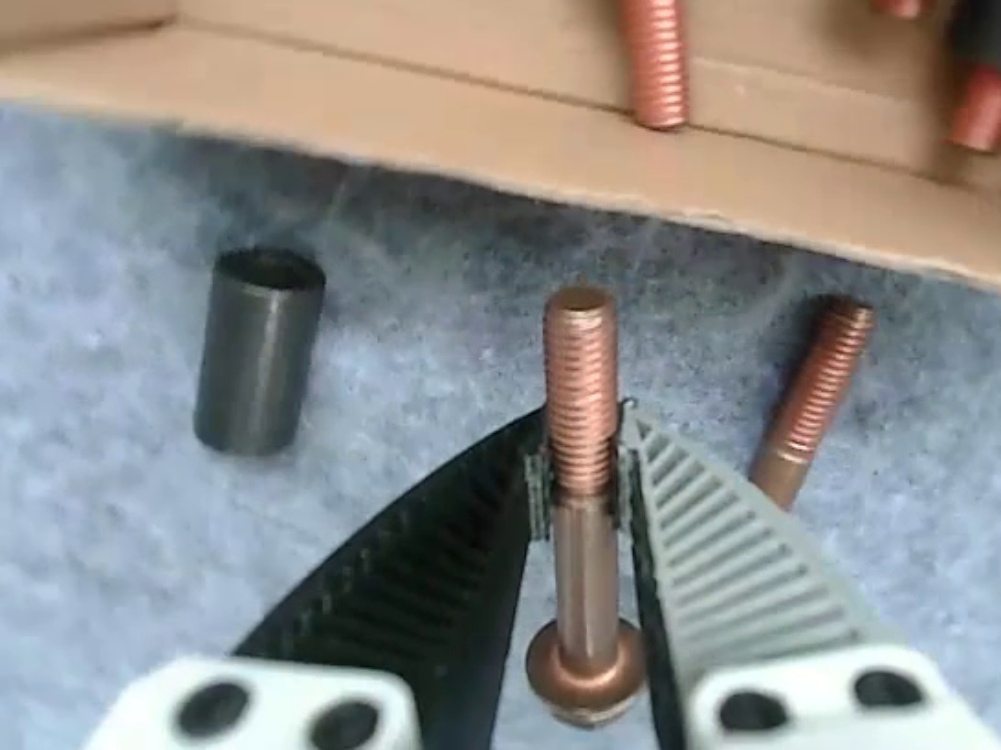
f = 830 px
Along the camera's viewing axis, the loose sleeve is 139 millimeters out.
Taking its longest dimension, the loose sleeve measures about 36 millimeters.
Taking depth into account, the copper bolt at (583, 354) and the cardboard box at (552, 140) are 29 millimeters apart.
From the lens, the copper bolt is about 110 millimeters away.
